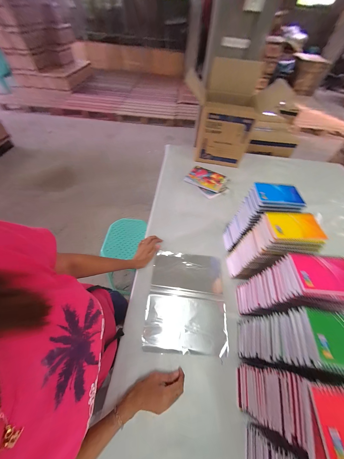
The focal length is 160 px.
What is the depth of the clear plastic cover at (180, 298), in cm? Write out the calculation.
Opposite edges: (184, 253), (184, 354)
Real size ≈ 35.2 cm
Apparent size = 354 − 253 = 101 px
Depth = focal length × real size ÷ apparent size = 160 × 35.2 ÷ 101 = 55.8 cm
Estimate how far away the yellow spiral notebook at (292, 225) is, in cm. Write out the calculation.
Opposite edges: (270, 230), (323, 232)
Real size ≈ 13.6 cm
Apparent size = √((323 − 270)² + (232 − 230)²) = 53 px
Depth = focal length × real size ÷ apparent size = 160 × 13.6 ÷ 53 = 41.1 cm
